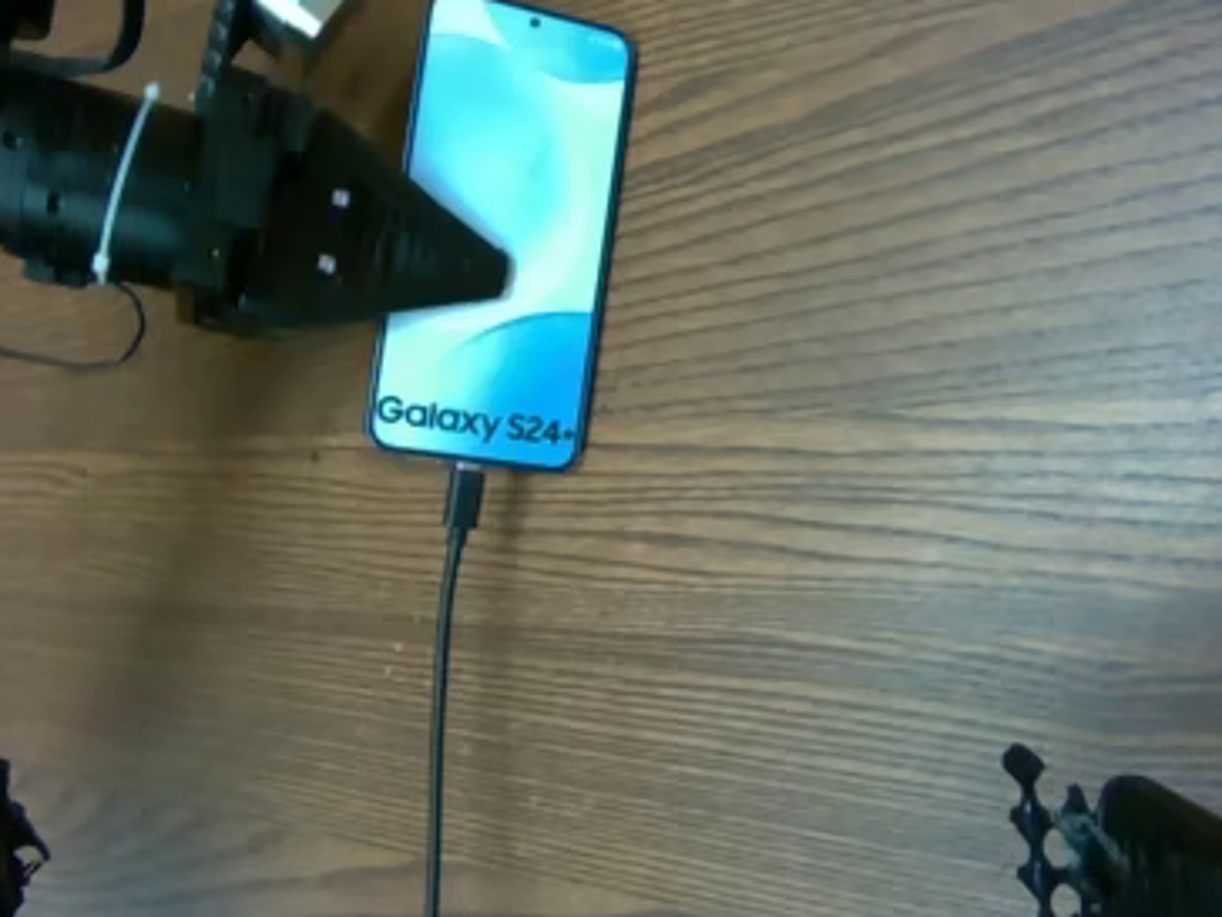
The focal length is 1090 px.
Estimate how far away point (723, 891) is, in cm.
35.3
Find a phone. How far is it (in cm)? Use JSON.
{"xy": [522, 85], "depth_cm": 37.7}
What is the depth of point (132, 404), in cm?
52.2
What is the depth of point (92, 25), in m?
0.559
